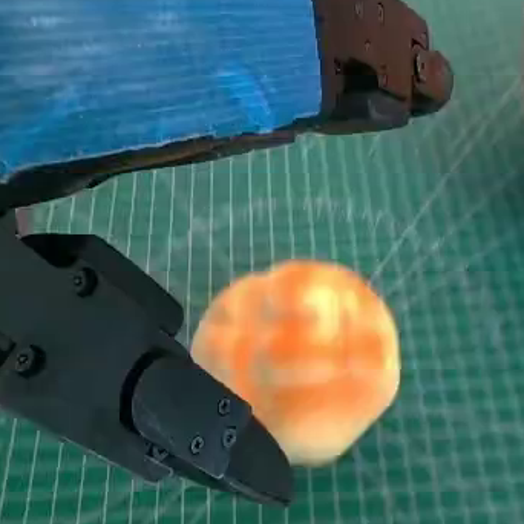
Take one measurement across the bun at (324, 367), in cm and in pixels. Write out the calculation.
Actual size ≈ 7.3 cm
Endpoints: (240, 276), (375, 421)
Apparent size = √((375 − 240)² + (421 − 276)²) = 198 px
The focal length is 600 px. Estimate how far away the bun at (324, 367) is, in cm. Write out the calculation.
Depth = focal length × actual size / apparent size = 600 × 7.3 / 198 = 22.1 cm
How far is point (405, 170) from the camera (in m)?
0.311
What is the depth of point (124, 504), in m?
0.227
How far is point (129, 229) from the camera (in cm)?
28.8
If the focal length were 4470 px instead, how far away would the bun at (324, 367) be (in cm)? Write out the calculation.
Depth = focal length × actual size / apparent size = 4470 × 7.3 / 198 = 164.8 cm
